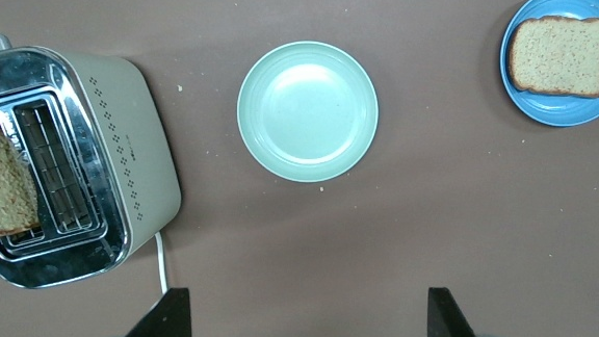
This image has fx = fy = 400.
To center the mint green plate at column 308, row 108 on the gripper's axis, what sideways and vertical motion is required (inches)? 1.2 in to the left, 3.0 in up
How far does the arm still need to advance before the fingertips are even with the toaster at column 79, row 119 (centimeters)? 24.8 cm
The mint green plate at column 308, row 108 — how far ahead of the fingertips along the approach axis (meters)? 0.427 m
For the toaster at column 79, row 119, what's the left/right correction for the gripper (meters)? 0.251 m to the left
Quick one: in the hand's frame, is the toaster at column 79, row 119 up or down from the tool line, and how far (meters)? 0.066 m up
